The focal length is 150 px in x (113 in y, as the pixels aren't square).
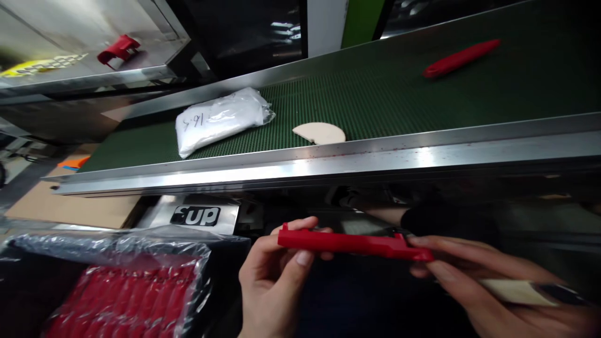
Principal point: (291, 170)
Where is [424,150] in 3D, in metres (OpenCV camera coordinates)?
(0.173, -0.034, 0.195)

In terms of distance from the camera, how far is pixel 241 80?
37.8 centimetres

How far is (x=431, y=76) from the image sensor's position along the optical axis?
0.242m

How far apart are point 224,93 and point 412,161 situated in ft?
1.528

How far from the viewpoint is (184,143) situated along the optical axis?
1.026 feet

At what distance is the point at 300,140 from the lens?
26.6cm

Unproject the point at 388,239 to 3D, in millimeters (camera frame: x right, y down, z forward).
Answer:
(80, 76, 123)

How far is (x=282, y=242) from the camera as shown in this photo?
0.422 feet

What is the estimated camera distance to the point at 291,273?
128 mm

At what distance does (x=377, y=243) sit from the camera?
0.403 ft

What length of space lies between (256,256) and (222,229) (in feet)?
1.385

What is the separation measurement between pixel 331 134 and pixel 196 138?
0.267m

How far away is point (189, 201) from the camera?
536 millimetres

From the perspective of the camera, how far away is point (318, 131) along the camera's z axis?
0.812ft

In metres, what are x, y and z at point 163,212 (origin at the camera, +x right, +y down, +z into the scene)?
(-0.457, 0.203, 0.533)
